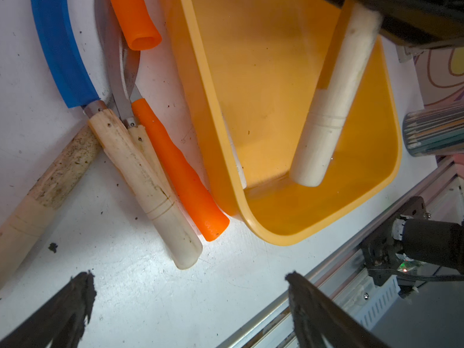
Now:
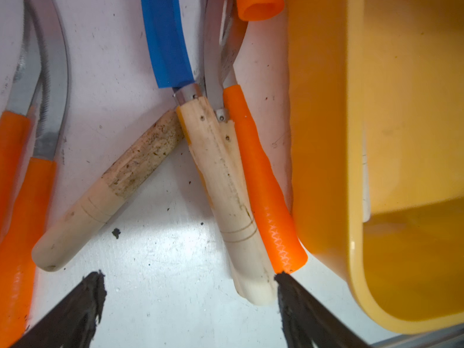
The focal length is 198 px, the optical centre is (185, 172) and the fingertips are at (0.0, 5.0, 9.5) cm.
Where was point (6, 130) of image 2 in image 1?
out of view
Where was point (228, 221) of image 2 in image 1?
[147, 202]
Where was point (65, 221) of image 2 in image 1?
out of view
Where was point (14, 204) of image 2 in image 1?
out of view
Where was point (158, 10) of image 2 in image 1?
[58, 48]
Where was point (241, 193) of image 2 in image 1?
[155, 177]
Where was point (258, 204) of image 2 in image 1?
[180, 188]
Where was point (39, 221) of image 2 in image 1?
out of view
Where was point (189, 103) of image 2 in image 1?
[95, 115]
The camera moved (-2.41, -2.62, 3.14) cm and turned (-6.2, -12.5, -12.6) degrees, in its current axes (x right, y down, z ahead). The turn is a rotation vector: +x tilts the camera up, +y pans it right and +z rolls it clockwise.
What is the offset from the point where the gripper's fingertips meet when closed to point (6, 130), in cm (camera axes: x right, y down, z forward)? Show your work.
Same point in image 1: out of view, so can't triangulate
Estimated depth ≈ 12.9 cm
Right of the camera ≈ -11.7 cm
Down from the camera ≈ -2.5 cm
From the fingertips = (right, down, depth) - fingertips = (-11.7, -2.5, 12.9) - (0.0, 5.0, 9.5) = (-11.7, -7.5, 3.4) cm
Between the fingers? no
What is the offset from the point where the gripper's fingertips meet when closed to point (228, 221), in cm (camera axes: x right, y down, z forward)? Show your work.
Same point in image 1: (147, 202)
Lens distortion: small
Without the rotation = (147, 202) rotated by (6.2, 12.5, 12.6) degrees = (187, 176)
Shift in y = 176 - 221 = -45 px
Pixels from centre = 176 - 172 = 4 px
Depth = (focal length × move down - pixels from centre × move ahead) / shift = (198 × (-2.62) - 4 × 3.14) / (-45) = (-518.76 - 12.56) / (-45) = -531.32 / (-45) = 11.8 cm
Right of the camera ≈ 2.5 cm
Down from the camera ≈ 2.7 cm
From the fingertips = (right, down, depth) - fingertips = (2.5, 2.7, 11.8) - (0.0, 5.0, 9.5) = (2.5, -2.3, 2.3) cm
Between the fingers? no
